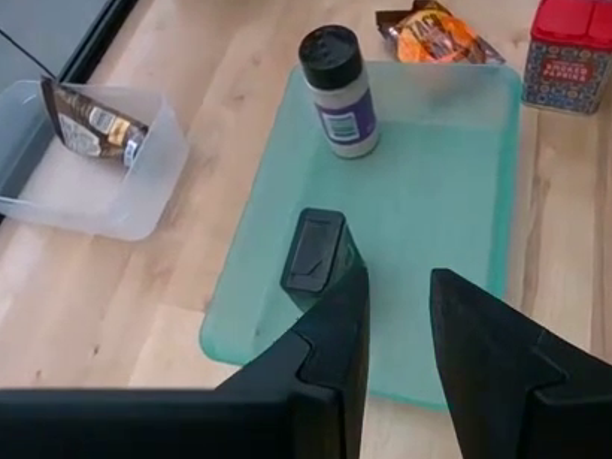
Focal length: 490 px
Does nudging the packet at (102, 133) on its right side, as the camera sees it, move it closer or farther, relative to the black lid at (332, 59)?
(A) farther
(B) closer
A
Which way would a fan aimed from the packet at (102, 133) at the black lid push the air, left or right as seen by the camera?
(A) left
(B) right
B
